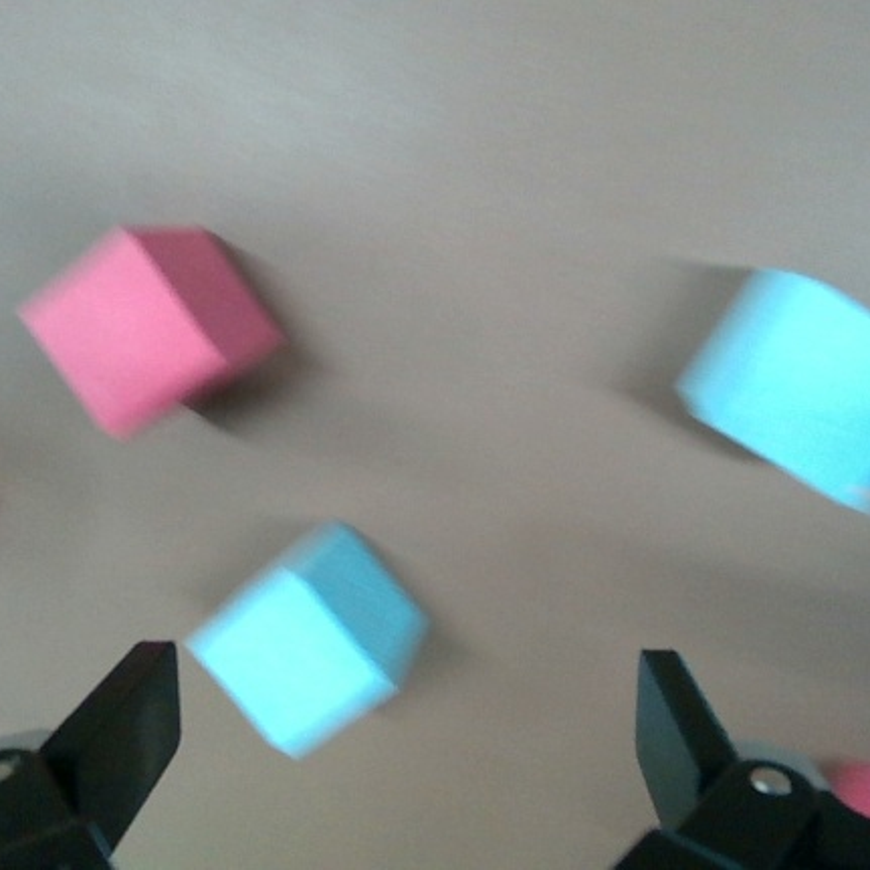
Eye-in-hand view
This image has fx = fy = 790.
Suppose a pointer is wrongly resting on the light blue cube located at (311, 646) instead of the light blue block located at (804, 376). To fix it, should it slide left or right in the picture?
Right
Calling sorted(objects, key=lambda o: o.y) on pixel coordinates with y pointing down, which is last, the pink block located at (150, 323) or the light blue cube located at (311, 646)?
The light blue cube
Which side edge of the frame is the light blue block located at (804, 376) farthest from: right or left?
Left
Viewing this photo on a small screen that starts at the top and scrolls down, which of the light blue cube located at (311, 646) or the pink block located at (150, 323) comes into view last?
The light blue cube
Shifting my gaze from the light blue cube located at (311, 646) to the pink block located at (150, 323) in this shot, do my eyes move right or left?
Left
